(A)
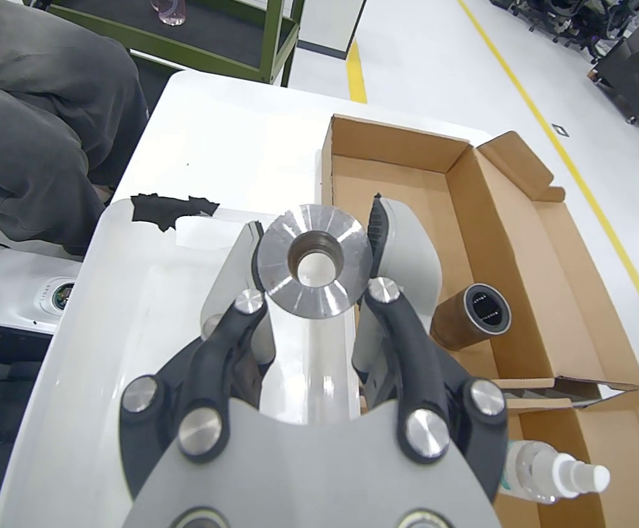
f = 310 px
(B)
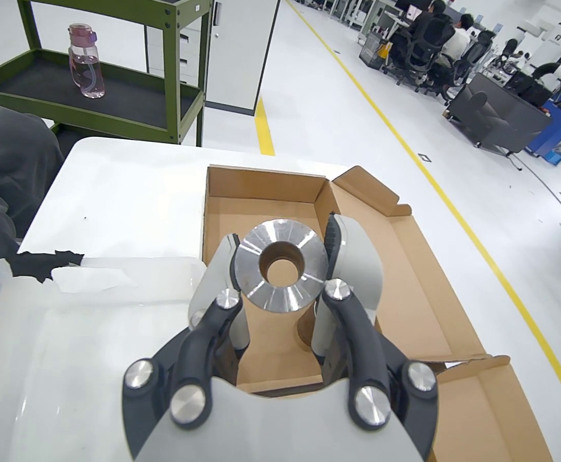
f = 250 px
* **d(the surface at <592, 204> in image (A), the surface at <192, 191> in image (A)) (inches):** 84.6
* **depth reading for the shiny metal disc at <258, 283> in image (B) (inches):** 4.2
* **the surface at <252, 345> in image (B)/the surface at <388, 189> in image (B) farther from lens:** surface at <388, 189> in image (B)
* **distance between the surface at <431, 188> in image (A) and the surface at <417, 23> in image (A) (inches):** 102.8
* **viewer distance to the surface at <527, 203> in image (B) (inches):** 93.2
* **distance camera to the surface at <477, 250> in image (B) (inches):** 61.8
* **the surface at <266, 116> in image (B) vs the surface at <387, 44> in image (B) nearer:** surface at <266, 116> in image (B)
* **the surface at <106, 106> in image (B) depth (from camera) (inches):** 32.9
